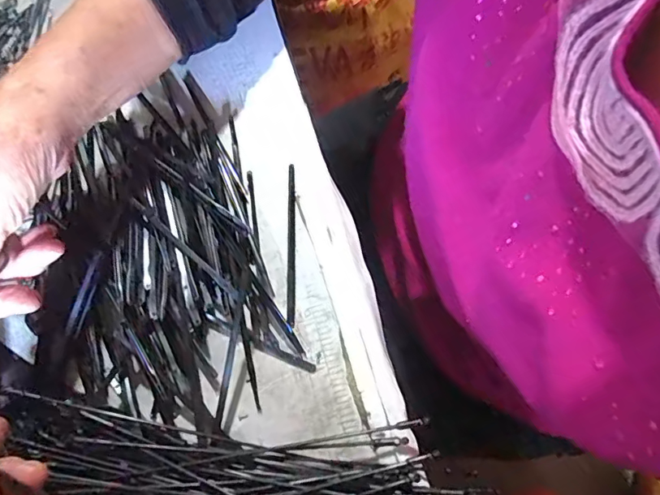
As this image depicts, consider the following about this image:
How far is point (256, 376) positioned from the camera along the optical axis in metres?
0.269

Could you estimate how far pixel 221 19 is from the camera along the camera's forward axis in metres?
0.298

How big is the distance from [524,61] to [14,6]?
35.1 centimetres

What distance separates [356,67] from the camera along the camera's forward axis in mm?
652

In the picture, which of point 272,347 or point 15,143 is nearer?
point 15,143

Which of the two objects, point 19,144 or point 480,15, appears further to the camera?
point 480,15

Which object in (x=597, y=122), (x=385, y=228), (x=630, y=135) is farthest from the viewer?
(x=385, y=228)

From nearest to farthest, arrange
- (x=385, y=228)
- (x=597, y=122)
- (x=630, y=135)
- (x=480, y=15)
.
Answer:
(x=630, y=135), (x=597, y=122), (x=480, y=15), (x=385, y=228)

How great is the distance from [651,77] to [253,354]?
218 millimetres

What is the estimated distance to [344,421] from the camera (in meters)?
0.260

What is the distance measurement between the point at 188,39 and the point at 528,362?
0.259 meters

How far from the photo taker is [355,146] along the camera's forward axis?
0.449 m

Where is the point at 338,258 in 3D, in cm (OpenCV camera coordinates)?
(0.5, 0.7, 28.6)

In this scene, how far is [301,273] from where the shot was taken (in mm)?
286

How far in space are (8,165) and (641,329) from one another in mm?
262

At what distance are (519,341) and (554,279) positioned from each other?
3.4cm

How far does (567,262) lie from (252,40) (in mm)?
240

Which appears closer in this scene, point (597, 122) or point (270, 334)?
point (597, 122)

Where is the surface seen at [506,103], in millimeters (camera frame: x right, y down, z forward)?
(82, -67, 238)

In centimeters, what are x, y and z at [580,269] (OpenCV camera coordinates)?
(10.7, 0.9, 22.0)

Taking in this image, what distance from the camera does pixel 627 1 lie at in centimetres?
18.8

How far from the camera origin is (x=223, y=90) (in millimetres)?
323

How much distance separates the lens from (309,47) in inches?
24.67
